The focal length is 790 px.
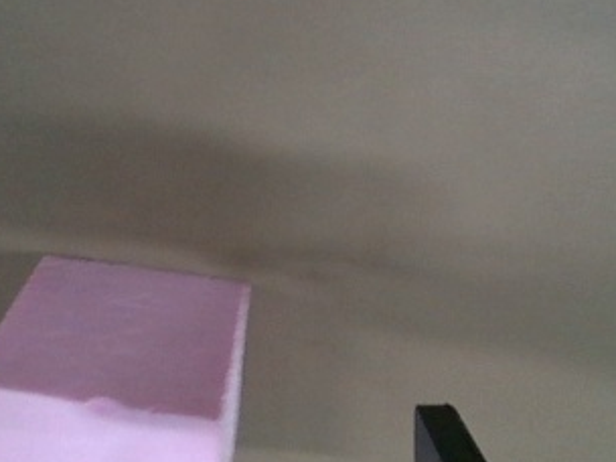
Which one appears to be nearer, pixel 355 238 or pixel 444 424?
pixel 444 424

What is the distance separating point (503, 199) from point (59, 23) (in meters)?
0.121

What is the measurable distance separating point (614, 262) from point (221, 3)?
0.123 m

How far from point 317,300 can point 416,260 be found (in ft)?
0.103

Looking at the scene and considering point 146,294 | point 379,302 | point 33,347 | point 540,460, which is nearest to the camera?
point 33,347

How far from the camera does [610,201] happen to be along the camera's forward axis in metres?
0.204

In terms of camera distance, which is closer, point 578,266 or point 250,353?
point 578,266

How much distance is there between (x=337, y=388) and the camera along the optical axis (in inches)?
9.90

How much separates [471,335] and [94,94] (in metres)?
0.127

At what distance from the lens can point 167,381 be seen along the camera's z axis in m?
0.179

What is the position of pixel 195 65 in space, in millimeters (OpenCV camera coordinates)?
(-28, -41, 190)

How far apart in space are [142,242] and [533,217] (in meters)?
0.105

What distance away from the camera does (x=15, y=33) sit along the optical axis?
0.186 metres

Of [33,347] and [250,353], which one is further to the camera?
[250,353]

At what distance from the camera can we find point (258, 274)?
22.5 centimetres

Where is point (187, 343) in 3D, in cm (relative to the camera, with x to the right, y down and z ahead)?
(-3.0, 2.7, 19.3)

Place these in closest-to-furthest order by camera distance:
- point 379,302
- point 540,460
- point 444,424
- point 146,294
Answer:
1. point 444,424
2. point 146,294
3. point 379,302
4. point 540,460

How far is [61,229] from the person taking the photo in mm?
220

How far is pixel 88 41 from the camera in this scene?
0.187 meters

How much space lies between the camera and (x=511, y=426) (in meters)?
0.255

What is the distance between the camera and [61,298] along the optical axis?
0.200 metres

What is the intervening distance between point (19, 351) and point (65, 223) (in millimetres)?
50

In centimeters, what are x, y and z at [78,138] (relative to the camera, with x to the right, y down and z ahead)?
(-6.1, -2.4, 20.3)
